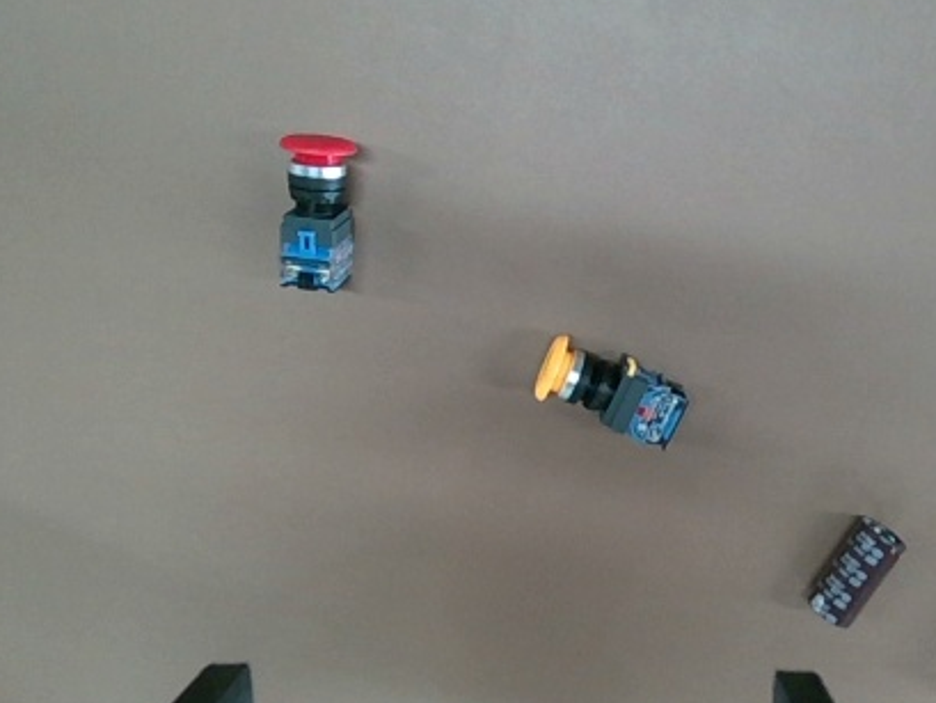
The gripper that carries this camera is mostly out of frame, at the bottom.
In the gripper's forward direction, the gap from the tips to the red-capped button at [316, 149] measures 299 mm.
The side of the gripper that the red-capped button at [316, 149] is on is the left.
